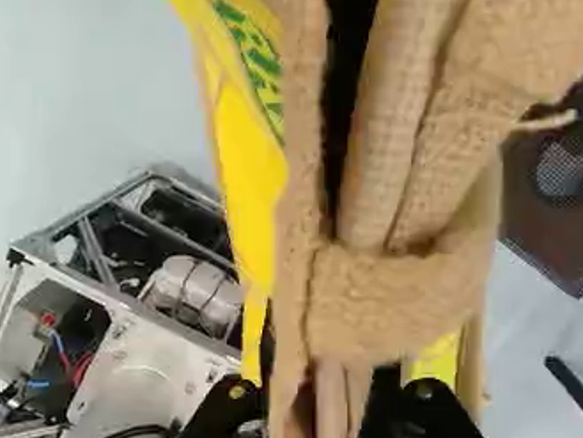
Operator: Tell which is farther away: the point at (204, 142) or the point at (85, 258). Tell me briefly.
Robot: the point at (204, 142)
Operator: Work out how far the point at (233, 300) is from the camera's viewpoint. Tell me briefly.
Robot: Approximately 80.5 cm.
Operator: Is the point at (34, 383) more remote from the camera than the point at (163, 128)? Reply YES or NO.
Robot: NO.
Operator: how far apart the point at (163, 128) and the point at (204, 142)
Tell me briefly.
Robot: Straight line: 11.2 cm.
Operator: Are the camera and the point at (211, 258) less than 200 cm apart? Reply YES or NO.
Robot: YES.
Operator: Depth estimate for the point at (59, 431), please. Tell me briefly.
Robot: 78.7 cm or so.
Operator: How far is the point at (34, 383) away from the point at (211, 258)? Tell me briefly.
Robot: 39.3 cm
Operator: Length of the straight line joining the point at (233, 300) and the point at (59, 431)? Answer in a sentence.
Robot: The distance is about 37.4 cm.
